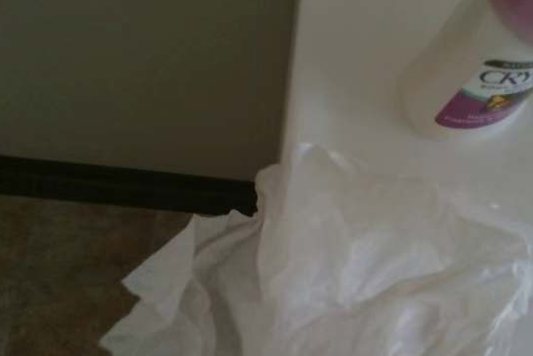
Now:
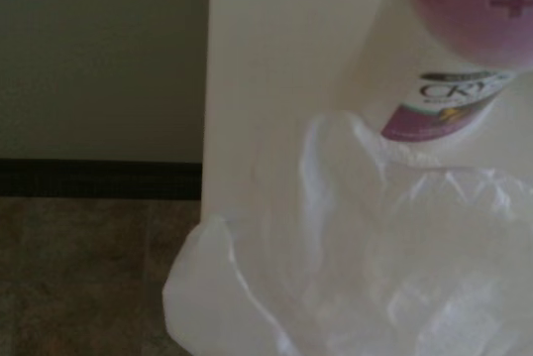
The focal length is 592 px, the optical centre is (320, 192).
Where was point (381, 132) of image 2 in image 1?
[434, 119]
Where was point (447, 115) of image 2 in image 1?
[494, 102]
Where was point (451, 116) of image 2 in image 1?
[497, 104]
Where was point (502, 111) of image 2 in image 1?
[532, 113]
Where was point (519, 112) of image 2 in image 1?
out of view
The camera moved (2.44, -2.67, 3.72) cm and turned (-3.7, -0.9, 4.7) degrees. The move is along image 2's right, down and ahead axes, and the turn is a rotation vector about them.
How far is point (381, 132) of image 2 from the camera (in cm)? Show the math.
Match in image 1: (434, 119)
Lens distortion: small
With the camera's turn undone = (434, 119) rotated by (3.7, 0.9, -4.7) degrees = (437, 70)
Disparity in y = 70 − 132 = -62 px
Pixels from centre = 70 − 192 = -122 px
Depth = (focal length × move down − pixels from centre × move ahead) / disparity = (592 × (-2.67) − (-122) × 3.72) / (-62) = (-1580.64 − (-453.84)) / (-62) = -1126.8 / (-62) = 18.2 cm
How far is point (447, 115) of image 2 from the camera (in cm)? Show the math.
Match in image 1: (494, 102)
Lens distortion: small
With the camera's turn undone = (494, 102) rotated by (3.7, 0.9, -4.7) degrees = (497, 47)
Disparity in y = 47 − 115 = -68 px
Pixels from centre = 47 − 192 = -145 px
Depth = (focal length × move down − pixels from centre × move ahead) / disparity = (592 × (-2.67) − (-145) × 3.72) / (-68) = (-1580.64 − (-539.4)) / (-68) = -1041.24 / (-68) = 15.3 cm
